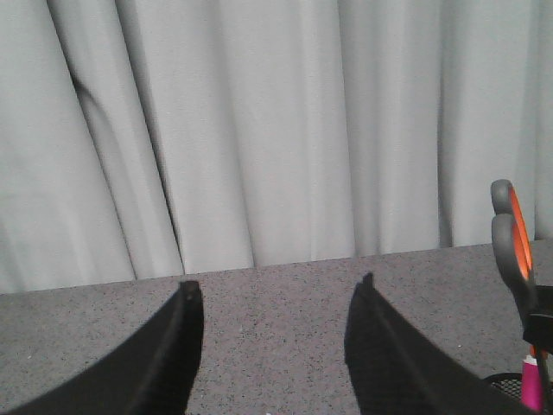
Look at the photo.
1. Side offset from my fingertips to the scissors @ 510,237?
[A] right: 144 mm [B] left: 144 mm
A
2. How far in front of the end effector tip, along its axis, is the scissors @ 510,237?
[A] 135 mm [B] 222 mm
A
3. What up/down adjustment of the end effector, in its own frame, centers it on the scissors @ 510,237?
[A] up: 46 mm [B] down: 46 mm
B
